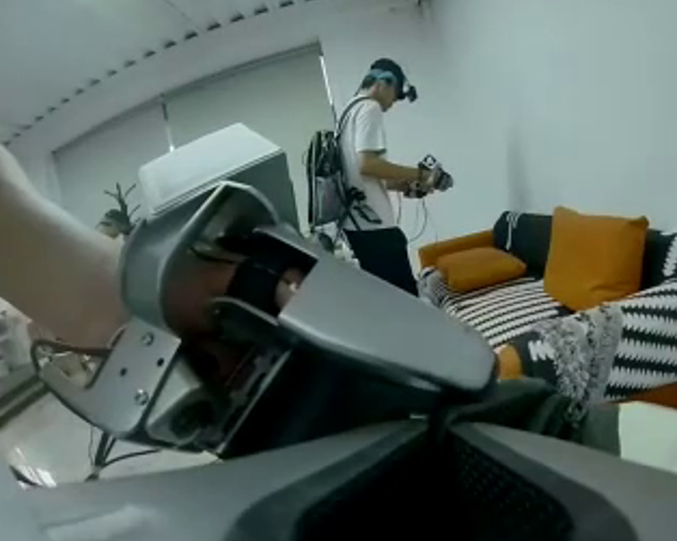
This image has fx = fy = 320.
nearer to lens (the spot at <654, 315> / the spot at <542, 100>):
spot at <654, 315>
3D dist the spot at <475, 52> to the spot at <462, 175> (centimetres):
106
the spot at <503, 188> camera range (centimetres):
187
